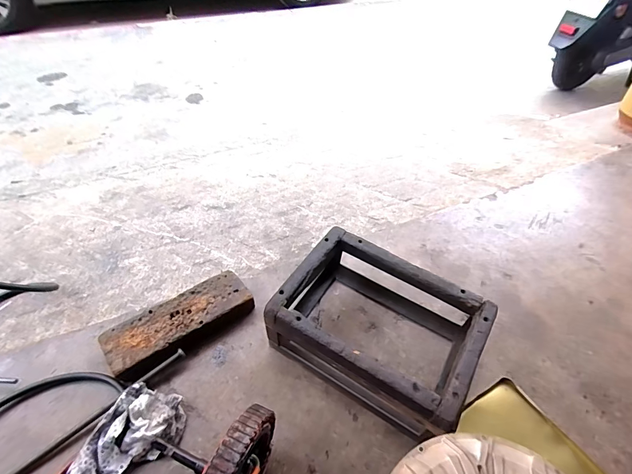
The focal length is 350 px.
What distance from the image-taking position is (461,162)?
132.5 centimetres

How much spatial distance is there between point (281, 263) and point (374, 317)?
0.268m

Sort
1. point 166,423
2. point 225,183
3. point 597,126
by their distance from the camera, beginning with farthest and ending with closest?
point 597,126 > point 225,183 > point 166,423

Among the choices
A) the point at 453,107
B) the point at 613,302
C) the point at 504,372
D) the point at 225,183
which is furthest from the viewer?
the point at 453,107

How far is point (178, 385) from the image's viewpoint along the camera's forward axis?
682 mm

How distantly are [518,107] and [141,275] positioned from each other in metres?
2.387

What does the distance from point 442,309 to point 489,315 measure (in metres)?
0.181

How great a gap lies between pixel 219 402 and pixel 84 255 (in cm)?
56.8

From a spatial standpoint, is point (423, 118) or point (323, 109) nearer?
point (423, 118)

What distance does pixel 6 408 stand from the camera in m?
0.627

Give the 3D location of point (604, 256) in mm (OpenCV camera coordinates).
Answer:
(787, 52, 961)

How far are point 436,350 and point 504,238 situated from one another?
17.01 inches

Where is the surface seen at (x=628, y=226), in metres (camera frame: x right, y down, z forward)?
(0.937, -0.030, 1.056)

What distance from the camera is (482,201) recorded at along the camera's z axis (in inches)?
43.00

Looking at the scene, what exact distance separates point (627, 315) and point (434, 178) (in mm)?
651

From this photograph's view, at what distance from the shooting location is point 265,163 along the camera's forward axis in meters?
1.358

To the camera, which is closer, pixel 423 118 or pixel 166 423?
pixel 166 423

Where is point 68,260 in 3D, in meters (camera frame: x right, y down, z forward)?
(-0.638, 0.061, 0.909)

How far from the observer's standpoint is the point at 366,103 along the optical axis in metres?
2.225

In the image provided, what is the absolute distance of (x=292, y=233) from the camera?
0.997m

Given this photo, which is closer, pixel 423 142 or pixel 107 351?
pixel 107 351

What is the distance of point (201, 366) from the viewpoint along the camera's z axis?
0.706 metres

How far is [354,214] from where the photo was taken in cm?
106.8
